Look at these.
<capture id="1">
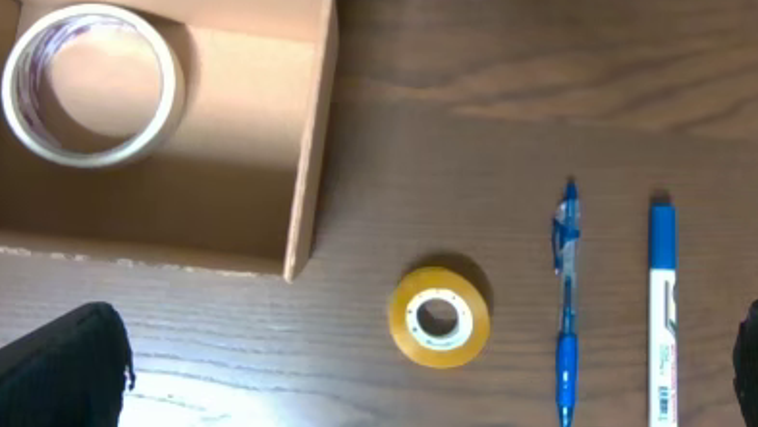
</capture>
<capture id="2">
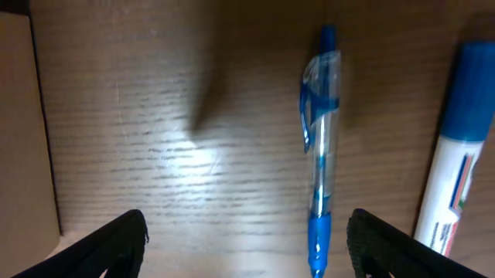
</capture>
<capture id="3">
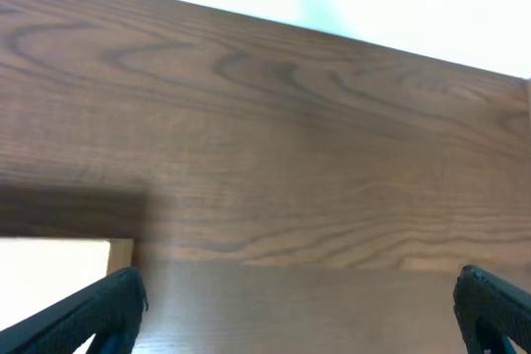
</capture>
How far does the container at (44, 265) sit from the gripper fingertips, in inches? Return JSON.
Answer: {"estimate_in": 10.5}
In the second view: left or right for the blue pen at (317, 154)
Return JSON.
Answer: {"estimate": "right"}
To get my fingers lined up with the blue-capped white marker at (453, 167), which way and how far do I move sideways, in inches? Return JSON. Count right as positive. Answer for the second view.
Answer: {"right_in": 3.6}
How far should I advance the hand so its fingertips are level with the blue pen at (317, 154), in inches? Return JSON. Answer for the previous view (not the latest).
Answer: {"estimate_in": 1.3}
